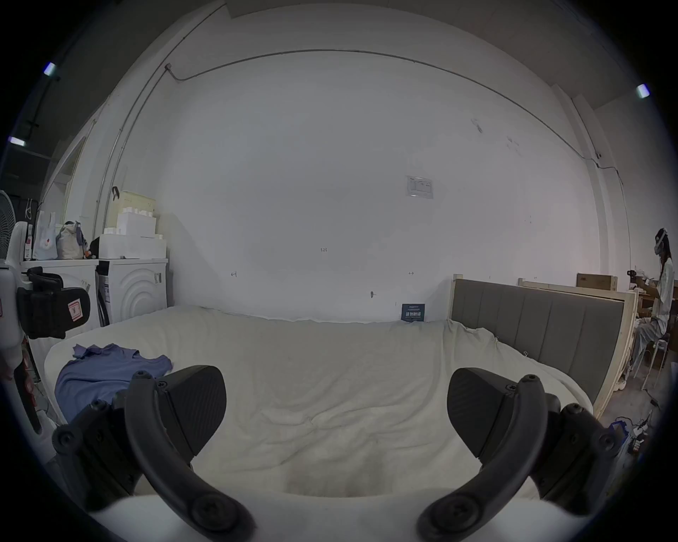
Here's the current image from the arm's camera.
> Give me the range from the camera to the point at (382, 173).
131.2 cm.
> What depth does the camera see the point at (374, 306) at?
133.3 cm.
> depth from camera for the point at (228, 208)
129.4 cm.
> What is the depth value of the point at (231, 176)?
128.4 cm.
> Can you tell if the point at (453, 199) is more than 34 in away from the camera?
Yes.
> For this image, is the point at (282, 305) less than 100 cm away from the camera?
No.
